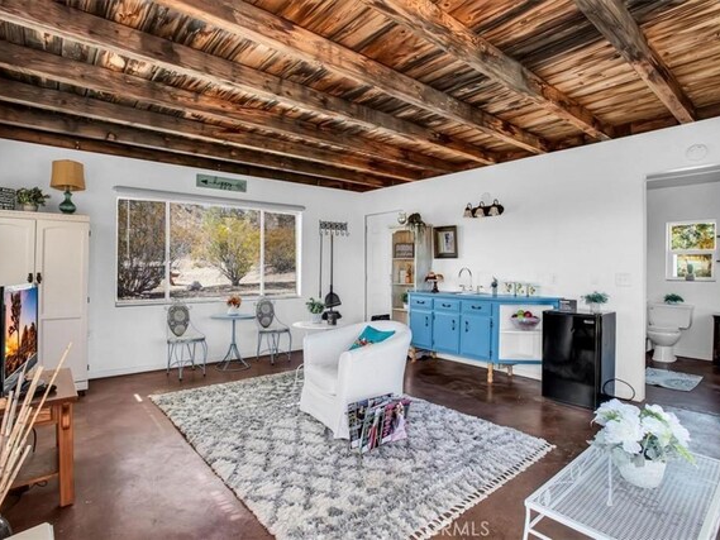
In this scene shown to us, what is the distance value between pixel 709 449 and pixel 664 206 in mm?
4140

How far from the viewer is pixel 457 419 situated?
3.42 metres

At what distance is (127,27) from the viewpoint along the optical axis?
2.33 meters

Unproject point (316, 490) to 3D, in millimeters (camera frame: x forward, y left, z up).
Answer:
(2336, 254, -1290)

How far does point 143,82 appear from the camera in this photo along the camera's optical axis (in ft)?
9.88

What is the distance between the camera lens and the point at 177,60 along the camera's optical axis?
2507 mm

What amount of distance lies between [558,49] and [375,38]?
1216 millimetres

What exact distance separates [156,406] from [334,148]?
3398mm

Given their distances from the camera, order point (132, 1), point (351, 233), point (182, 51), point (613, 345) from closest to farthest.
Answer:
1. point (132, 1)
2. point (182, 51)
3. point (613, 345)
4. point (351, 233)

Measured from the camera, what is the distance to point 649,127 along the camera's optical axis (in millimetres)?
3923

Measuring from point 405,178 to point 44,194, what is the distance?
4510 mm

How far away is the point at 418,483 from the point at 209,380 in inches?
118

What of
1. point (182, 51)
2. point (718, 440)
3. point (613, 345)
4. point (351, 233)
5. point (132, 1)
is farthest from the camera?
point (351, 233)

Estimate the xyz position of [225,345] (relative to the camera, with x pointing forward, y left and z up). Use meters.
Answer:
(5.49, 1.86, -1.05)

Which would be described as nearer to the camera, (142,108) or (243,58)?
(243,58)

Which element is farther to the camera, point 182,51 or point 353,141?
point 353,141

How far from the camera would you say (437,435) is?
3.09 metres

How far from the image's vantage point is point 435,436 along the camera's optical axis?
307 cm

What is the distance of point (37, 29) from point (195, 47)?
0.82 m

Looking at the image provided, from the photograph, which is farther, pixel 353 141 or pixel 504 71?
pixel 353 141

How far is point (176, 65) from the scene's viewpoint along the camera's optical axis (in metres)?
2.51

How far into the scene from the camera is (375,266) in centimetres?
678

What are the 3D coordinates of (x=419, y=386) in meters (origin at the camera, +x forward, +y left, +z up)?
(4.42, -0.65, -1.28)
